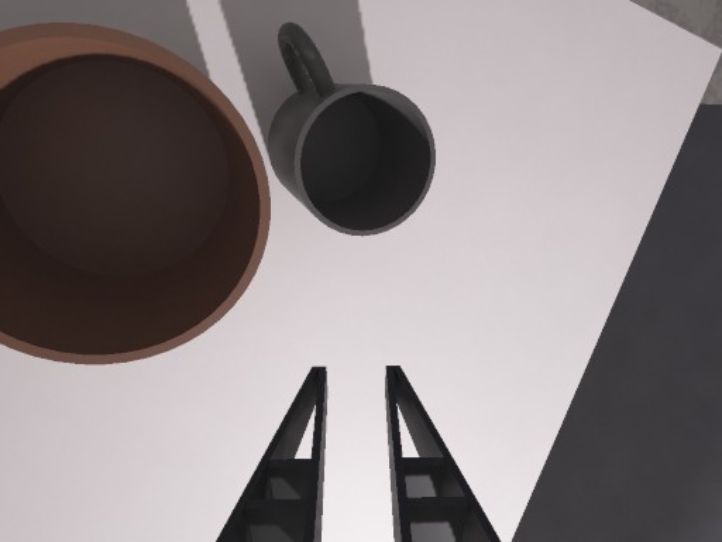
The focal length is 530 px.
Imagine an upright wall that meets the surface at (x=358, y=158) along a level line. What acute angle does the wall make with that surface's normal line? 0°
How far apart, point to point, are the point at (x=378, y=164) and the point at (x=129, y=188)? 0.15 m
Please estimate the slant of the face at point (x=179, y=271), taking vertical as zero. 6°
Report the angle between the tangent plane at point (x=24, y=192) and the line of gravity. 90°
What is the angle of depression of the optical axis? 63°
